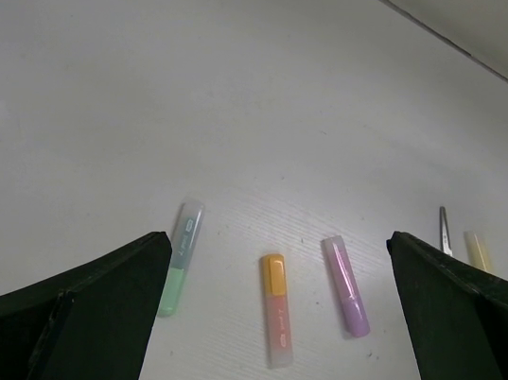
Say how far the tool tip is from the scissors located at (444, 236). Around 41.8cm, I'd say.
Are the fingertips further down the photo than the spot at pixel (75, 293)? No.
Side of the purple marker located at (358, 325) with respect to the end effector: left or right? Right for the purple marker located at (358, 325).
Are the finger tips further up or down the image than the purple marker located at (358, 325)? In the image, the finger tips appear further up.
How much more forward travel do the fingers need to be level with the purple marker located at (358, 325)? About 6.9cm along the axis.
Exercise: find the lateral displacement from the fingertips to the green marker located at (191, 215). My estimate is 10.3cm to the left.
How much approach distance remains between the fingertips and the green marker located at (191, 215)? About 15.4cm, forward only.
